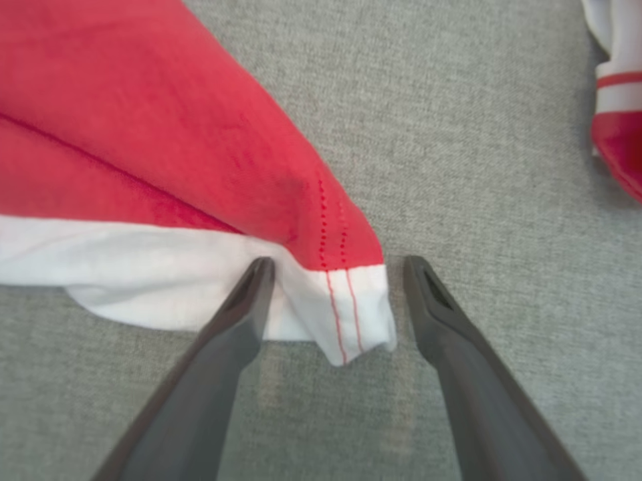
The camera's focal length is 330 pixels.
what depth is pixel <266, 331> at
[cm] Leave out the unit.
9.3

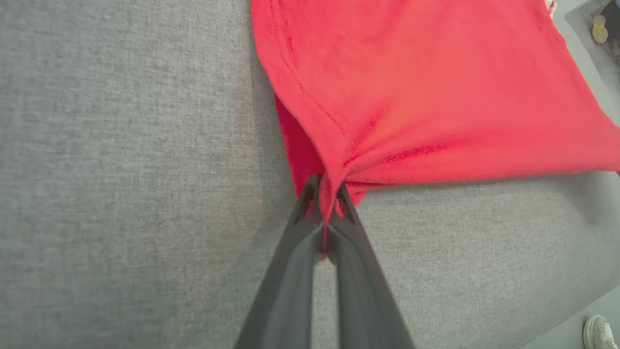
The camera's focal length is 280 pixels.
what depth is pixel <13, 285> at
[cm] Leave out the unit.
7.9

